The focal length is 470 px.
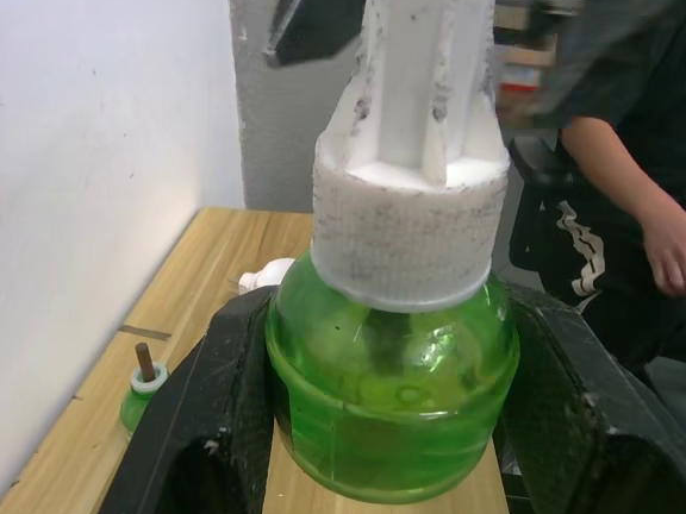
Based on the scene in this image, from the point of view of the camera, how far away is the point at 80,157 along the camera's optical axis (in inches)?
12.67

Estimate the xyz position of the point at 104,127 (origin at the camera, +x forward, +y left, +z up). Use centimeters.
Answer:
(34.8, 17.7, 9.6)

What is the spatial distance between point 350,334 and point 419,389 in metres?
0.012

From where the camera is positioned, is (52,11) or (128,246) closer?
(52,11)

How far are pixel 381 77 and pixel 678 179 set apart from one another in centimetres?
99.7

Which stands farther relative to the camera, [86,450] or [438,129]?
[86,450]

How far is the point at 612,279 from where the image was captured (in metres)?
0.822

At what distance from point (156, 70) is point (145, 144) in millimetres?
71

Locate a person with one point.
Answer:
[629,155]

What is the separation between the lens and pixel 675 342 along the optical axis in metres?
0.839

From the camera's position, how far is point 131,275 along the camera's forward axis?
406 millimetres

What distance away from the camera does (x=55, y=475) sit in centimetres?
28.0

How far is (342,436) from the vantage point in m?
0.068

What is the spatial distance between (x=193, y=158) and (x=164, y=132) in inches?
3.37

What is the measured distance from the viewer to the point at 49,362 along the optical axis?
299 mm

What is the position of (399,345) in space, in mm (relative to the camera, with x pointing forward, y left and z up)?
(63, -8, -12)

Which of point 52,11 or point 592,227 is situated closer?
point 52,11

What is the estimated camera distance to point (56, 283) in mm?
302
